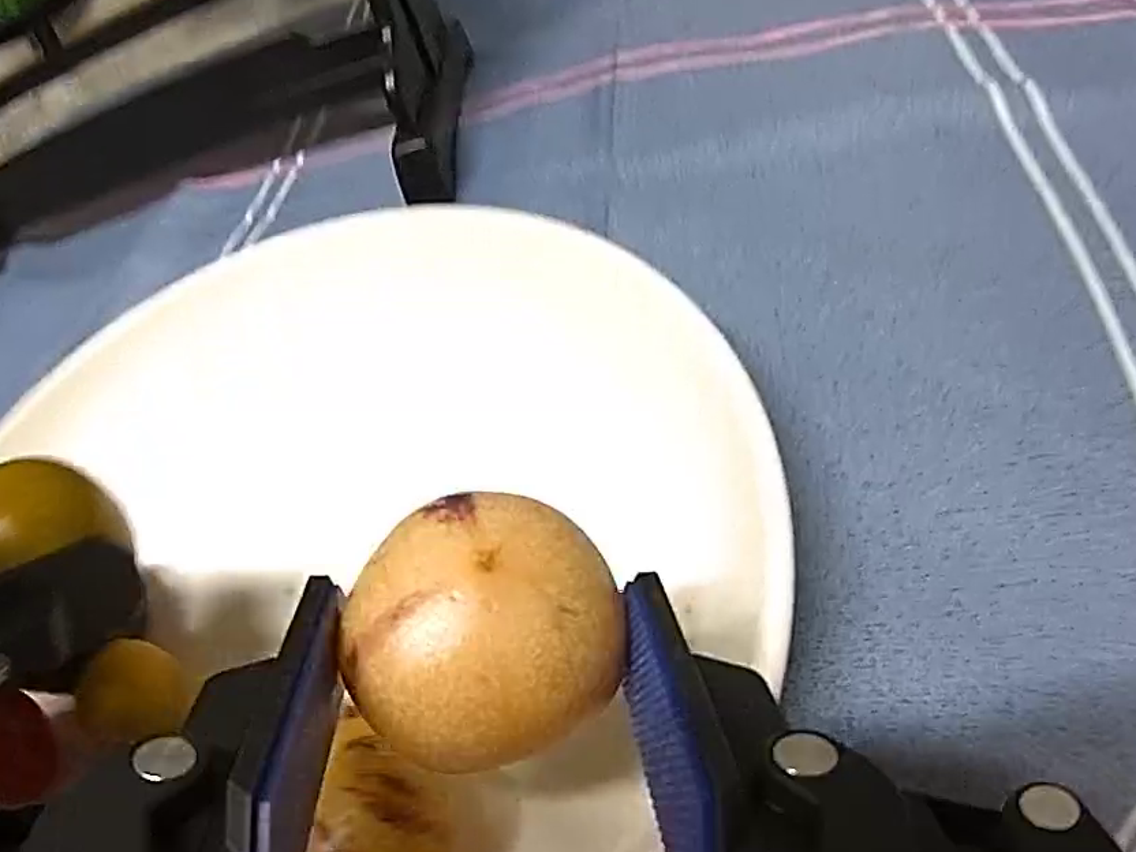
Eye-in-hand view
Does the pale tan round fruit at x=481, y=624 fit in 0.6 inches of space side to side? Answer: Nope.
The pale tan round fruit at x=481, y=624 — depth? Reply in plain English. Answer: About 4.0 inches from the camera.
